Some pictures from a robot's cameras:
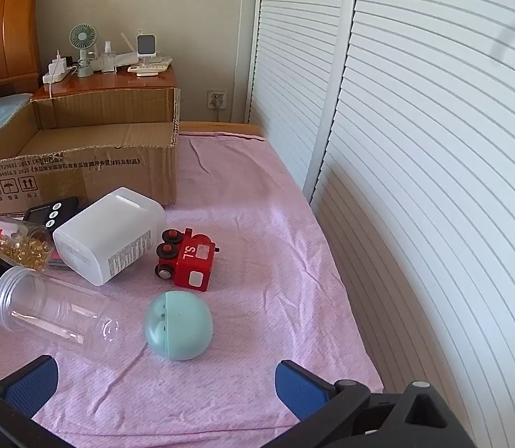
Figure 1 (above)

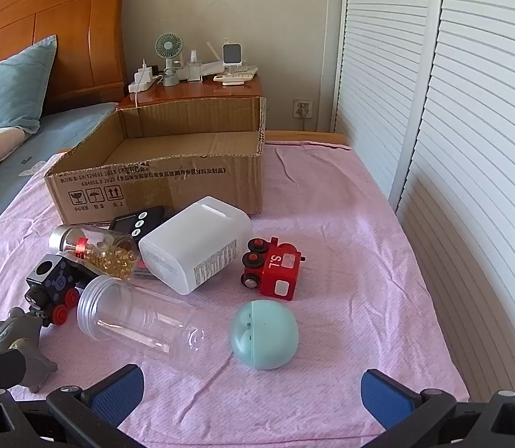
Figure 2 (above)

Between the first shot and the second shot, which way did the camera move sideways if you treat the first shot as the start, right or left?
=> Left.
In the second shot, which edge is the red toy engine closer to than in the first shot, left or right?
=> Right.
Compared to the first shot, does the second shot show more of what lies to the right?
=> No.
